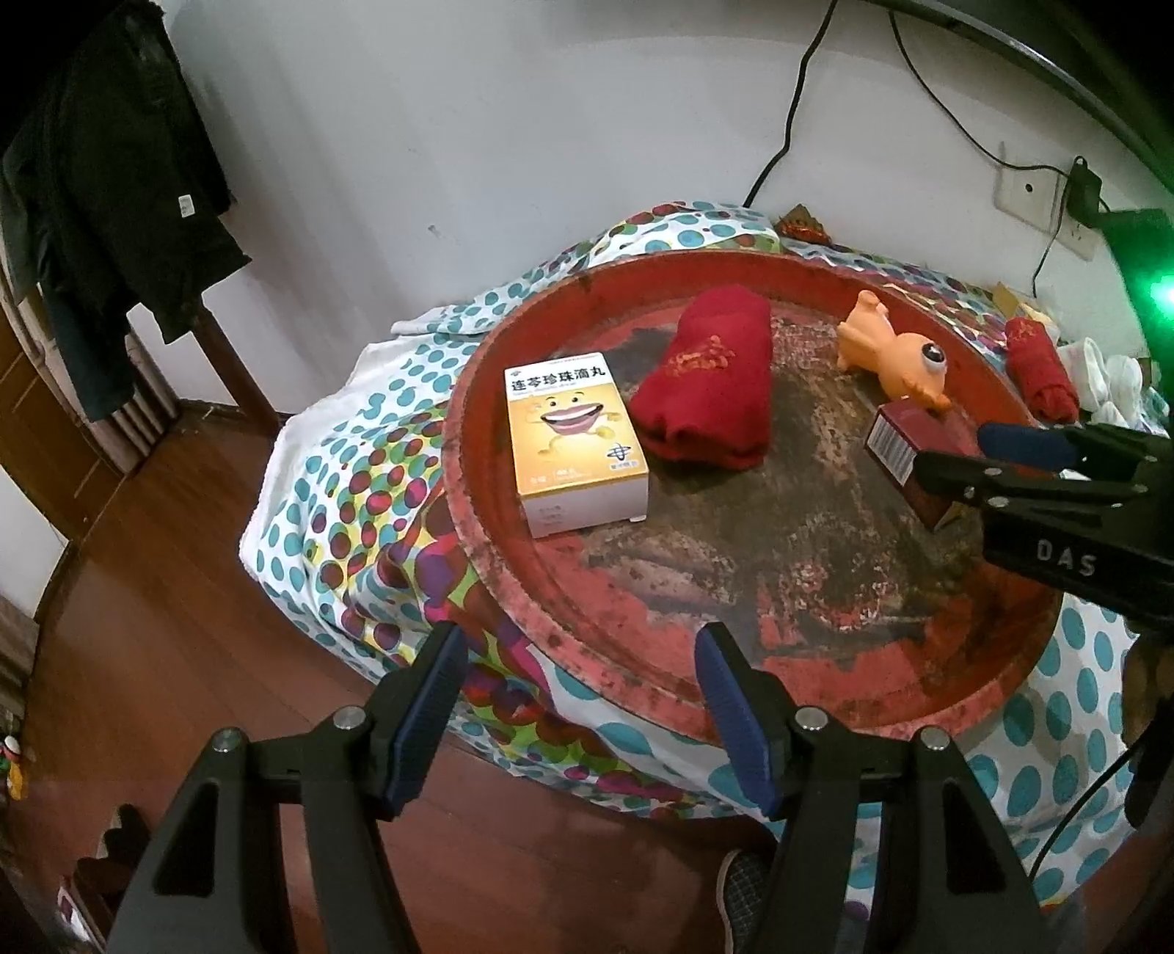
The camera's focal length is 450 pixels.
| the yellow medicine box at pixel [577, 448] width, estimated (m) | 0.051 |
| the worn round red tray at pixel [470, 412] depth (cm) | 19.7 |
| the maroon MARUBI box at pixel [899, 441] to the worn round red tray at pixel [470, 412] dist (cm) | 20.2 |
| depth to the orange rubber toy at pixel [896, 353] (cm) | 19.2 |
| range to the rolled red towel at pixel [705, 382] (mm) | 172 |
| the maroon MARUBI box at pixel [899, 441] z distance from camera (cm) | 17.2 |
